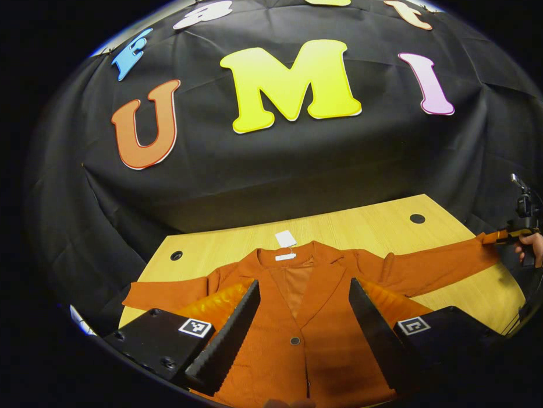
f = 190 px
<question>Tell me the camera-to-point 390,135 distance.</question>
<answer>Roughly 16.6 inches from the viewpoint.</answer>
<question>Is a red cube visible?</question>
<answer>nope</answer>
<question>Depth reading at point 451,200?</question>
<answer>Around 19.9 inches.</answer>
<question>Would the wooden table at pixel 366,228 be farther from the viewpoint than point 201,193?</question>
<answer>nope</answer>
